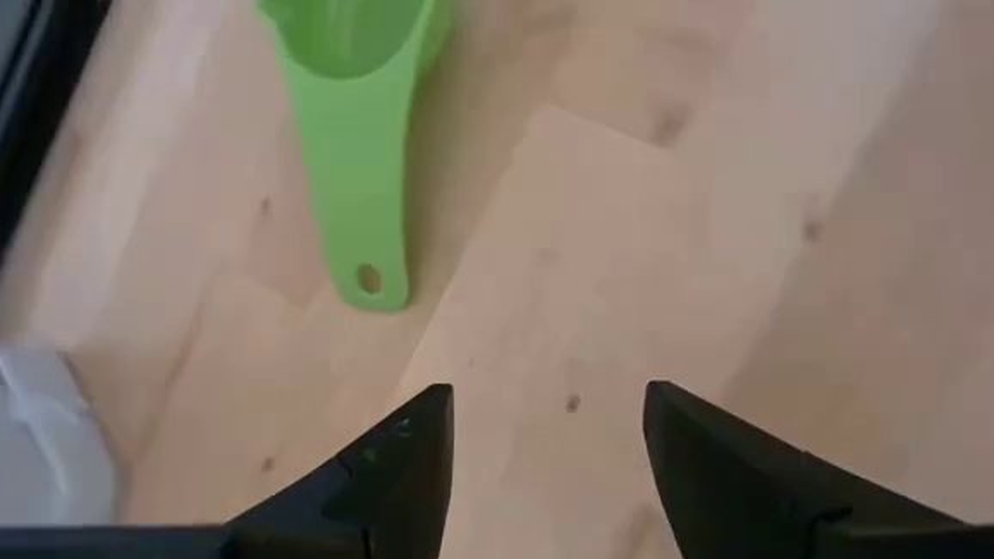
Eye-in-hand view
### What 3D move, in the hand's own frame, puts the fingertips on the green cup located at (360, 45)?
55 millimeters to the left, 76 millimeters up, 98 millimeters forward

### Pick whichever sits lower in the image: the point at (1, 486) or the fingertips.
the point at (1, 486)

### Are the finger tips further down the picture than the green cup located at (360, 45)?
yes

